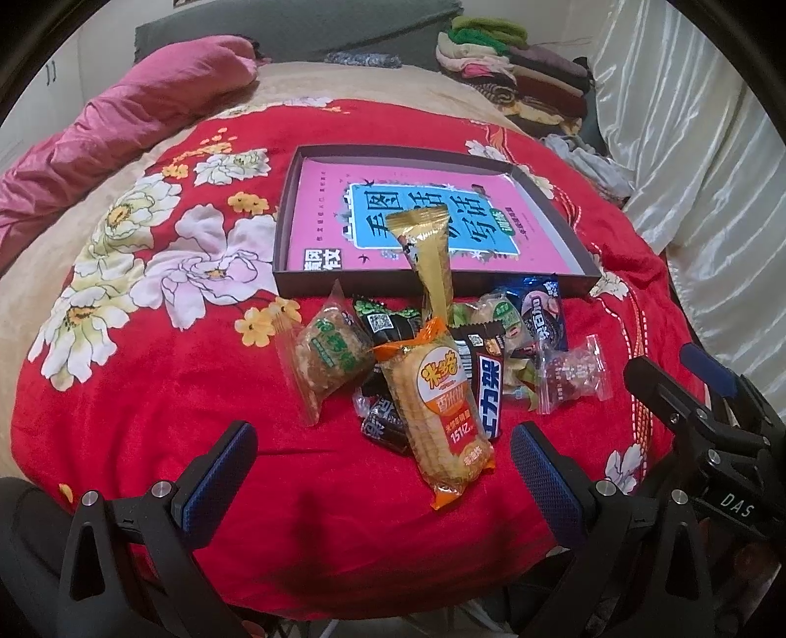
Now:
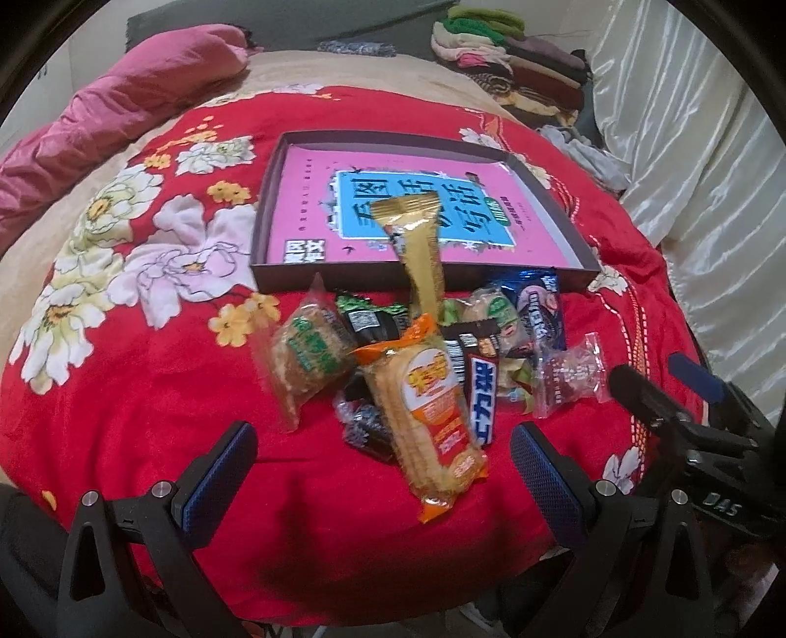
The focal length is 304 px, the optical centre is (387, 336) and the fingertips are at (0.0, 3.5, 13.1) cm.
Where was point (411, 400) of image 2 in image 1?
[425, 393]
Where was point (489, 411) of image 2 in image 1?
[495, 406]
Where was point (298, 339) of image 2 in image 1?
[320, 339]
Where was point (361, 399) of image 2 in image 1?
[377, 395]
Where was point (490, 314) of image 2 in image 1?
[495, 317]
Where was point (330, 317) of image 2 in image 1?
[349, 319]
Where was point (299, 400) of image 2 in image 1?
[320, 396]
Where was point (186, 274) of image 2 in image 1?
[209, 279]
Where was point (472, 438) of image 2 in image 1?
[480, 430]
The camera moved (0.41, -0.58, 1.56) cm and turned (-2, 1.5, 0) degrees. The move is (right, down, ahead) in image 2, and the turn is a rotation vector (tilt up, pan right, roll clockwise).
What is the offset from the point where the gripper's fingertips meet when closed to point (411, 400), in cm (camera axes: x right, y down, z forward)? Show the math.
In image 1: (425, 393)
Lens distortion: small
With the camera's turn undone = (425, 393) rotated by (2, -1.5, 0) degrees = (417, 382)
Parallax in y = 382 - 400 = -18 px
Pixels from centre = 382 - 336 = 46 px
Depth = (focal length · move down - pixels from centre · move ahead) / parallax = (304 · (-0.58) - 46 · 1.56) / (-18) = (-176.32 - 71.76) / (-18) = -248.08 / (-18) = 13.8 cm
Right of the camera = (x - centre x) · depth / focal length = (411 - 387) · 13.8 / 304 = 1.1 cm
Down from the camera = (y - centre y) · depth / focal length = (400 - 336) · 13.8 / 304 = 2.9 cm
From the fingertips = (right, down, depth) - fingertips = (1.1, 2.9, 13.8) - (0.0, 3.5, 13.1) = (1.1, -0.6, 0.7) cm
Between the fingers? maybe
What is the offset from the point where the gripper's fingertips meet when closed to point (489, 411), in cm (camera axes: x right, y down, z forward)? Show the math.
In image 1: (495, 406)
Lens distortion: small
With the camera's turn undone = (495, 406) rotated by (2, -1.5, 0) degrees = (485, 394)
Parallax in y = 394 - 411 = -17 px
Pixels from centre = 394 - 336 = 58 px
Depth = (focal length · move down - pixels from centre · move ahead) / parallax = (304 · (-0.58) - 58 · 1.56) / (-17) = (-176.32 - 90.48) / (-17) = -266.8 / (-17) = 15.7 cm
Right of the camera ≈ 5.6 cm
Down from the camera ≈ 4.1 cm
From the fingertips = (right, down, depth) - fingertips = (5.6, 4.1, 15.7) - (0.0, 3.5, 13.1) = (5.6, 0.6, 2.6) cm
Between the fingers? no
